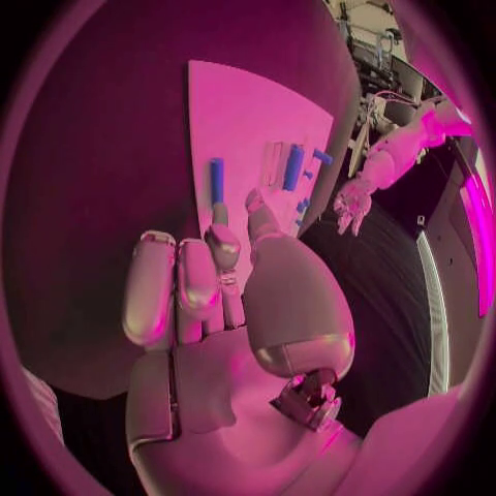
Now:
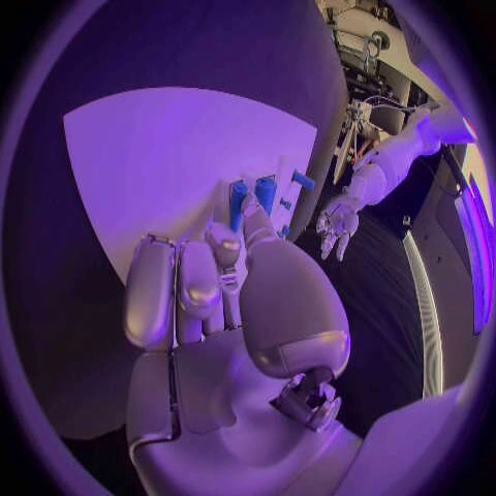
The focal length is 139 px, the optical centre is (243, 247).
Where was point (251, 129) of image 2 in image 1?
[287, 108]
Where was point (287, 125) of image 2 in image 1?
[310, 110]
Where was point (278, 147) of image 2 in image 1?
[303, 125]
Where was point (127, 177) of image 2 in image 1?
[216, 114]
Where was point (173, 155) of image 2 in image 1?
[242, 111]
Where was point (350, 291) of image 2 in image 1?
[363, 283]
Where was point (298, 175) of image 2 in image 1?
[318, 152]
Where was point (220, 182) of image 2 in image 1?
[266, 140]
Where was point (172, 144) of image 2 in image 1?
[242, 104]
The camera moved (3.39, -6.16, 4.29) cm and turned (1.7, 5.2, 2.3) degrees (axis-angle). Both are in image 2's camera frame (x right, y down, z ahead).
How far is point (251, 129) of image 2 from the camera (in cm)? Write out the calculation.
Same point in image 1: (287, 108)
Lens distortion: too large to triangulate
Depth ≈ 12.9 cm
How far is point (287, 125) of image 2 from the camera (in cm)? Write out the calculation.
Same point in image 1: (310, 110)
Lens distortion: too large to triangulate
Depth ≈ 17.1 cm
